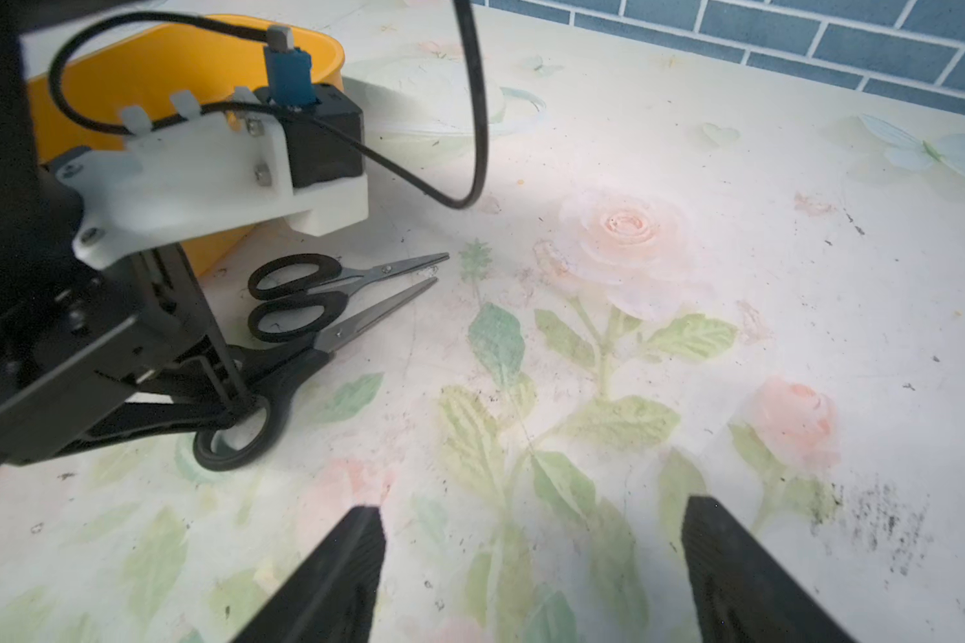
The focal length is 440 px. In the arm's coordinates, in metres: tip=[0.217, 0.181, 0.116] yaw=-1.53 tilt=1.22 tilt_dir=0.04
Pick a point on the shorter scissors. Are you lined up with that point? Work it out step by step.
Shorter scissors: pixel (325, 274)
Going straight down, the gripper lands at: (520, 606)
Offset right in the picture ≈ -0.126 m
Offset up in the picture ≈ 0.156 m
Picture right, in the arm's axes = (cos(yaw), sin(yaw)) = (cos(-1.53), sin(-1.53)) = (0.041, -0.999)
Picture up, in the arm's axes = (-sin(yaw), cos(yaw)) = (0.999, 0.041)
Move = offset right × picture right + offset up × picture up = -0.126 × (0.041, -0.999) + 0.156 × (0.999, 0.041) = (0.151, 0.132) m
Goal = tip + move = (0.217, 0.181) + (0.151, 0.132) = (0.368, 0.313) m
Length of the move = √(0.151² + 0.132²) = 0.201 m
Lined up (within 0.02 m)? 0.201 ≥ 0.02, so no
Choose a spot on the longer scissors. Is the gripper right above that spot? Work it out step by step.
Longer scissors: pixel (359, 325)
Going straight down, the gripper lands at: (520, 606)
Offset right in the picture ≈ -0.096 m
Offset up in the picture ≈ 0.124 m
Picture right, in the arm's axes = (cos(yaw), sin(yaw)) = (cos(-1.53), sin(-1.53)) = (0.041, -0.999)
Picture up, in the arm's axes = (-sin(yaw), cos(yaw)) = (0.999, 0.041)
Move = offset right × picture right + offset up × picture up = -0.096 × (0.041, -0.999) + 0.124 × (0.999, 0.041) = (0.120, 0.101) m
Goal = tip + move = (0.217, 0.181) + (0.120, 0.101) = (0.337, 0.282) m
Length of the move = √(0.120² + 0.101²) = 0.157 m
Lined up (within 0.02 m)? 0.157 ≥ 0.02, so no
